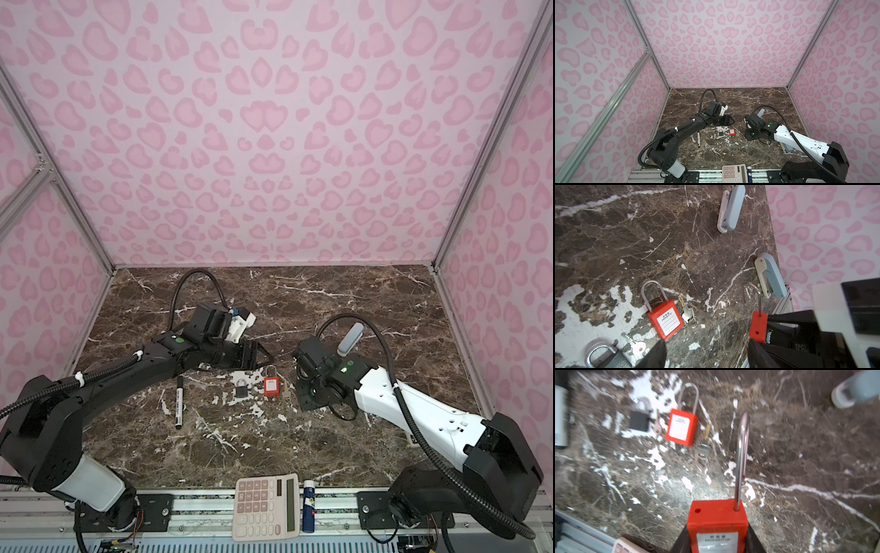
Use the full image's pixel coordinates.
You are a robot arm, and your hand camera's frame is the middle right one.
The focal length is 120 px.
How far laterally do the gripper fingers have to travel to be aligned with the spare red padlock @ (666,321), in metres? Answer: 0.058 m to the left
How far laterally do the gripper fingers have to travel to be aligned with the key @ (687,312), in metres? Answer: 0.033 m to the left
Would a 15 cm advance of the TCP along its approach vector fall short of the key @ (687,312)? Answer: No
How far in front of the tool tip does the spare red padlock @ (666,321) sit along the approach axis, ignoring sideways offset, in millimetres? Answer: Around 74 mm
